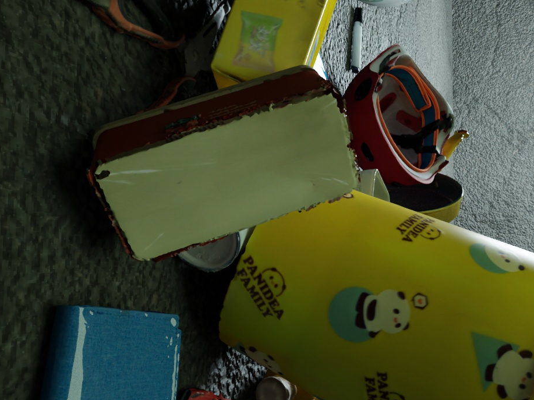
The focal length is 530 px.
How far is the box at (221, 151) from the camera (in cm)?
36.9
